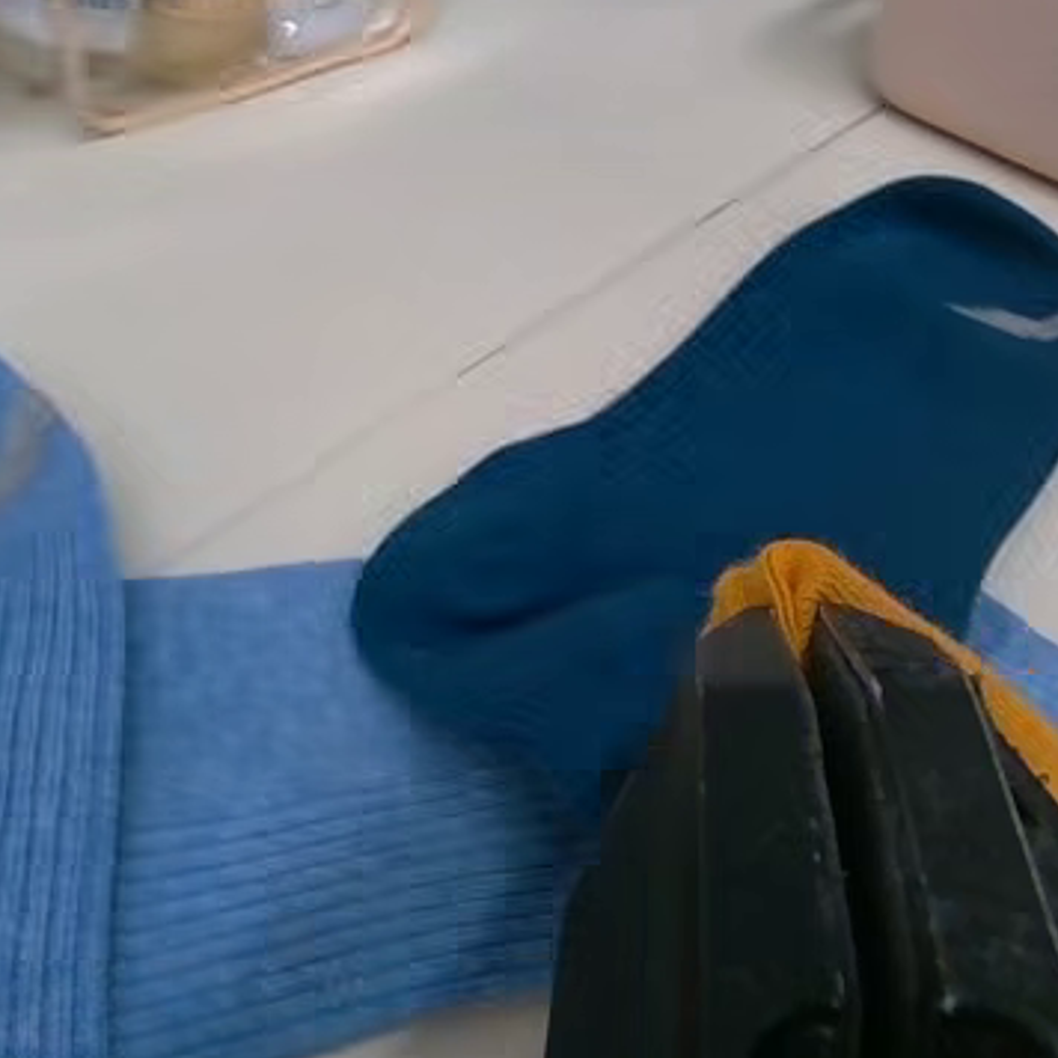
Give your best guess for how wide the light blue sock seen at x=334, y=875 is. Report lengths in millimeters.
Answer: 57 mm
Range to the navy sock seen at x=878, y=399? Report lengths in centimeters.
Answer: 23.3 cm
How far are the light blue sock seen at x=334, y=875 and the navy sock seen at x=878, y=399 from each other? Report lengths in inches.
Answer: 5.4 in
